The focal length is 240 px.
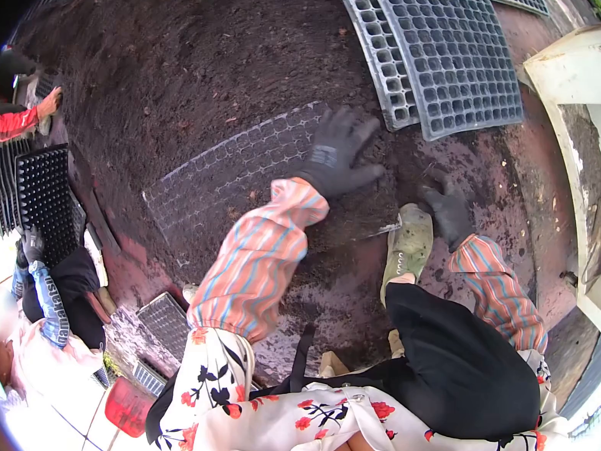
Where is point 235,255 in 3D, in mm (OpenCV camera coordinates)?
(-79, 36, 279)

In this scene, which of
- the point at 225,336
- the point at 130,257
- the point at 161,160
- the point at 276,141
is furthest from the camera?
the point at 130,257

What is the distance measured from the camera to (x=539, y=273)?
0.408 m

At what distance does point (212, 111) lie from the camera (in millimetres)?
387

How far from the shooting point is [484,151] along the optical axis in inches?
14.51

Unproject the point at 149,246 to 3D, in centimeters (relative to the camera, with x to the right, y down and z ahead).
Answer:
(-44.4, 5.9, 59.2)

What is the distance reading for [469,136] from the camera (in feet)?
1.198

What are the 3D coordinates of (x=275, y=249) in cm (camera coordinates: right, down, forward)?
(-3.3, 3.1, 31.0)

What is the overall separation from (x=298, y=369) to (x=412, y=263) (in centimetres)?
28.5

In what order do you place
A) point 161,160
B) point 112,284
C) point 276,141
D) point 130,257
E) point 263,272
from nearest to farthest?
point 263,272 → point 276,141 → point 161,160 → point 130,257 → point 112,284

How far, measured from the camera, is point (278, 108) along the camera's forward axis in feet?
1.237

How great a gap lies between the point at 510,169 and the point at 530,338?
0.370m

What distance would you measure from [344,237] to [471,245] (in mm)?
230

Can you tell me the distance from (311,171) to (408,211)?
0.202m

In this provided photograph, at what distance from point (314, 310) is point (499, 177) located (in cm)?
54.5

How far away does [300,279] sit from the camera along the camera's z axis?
0.536 metres

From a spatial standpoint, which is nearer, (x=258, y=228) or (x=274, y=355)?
(x=258, y=228)

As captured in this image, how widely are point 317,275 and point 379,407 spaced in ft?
1.150

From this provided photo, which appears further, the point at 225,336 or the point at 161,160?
the point at 161,160

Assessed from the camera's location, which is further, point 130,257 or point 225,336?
point 130,257

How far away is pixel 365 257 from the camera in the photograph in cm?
49.6

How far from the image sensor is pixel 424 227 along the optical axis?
0.412 m

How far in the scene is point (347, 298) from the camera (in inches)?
21.31
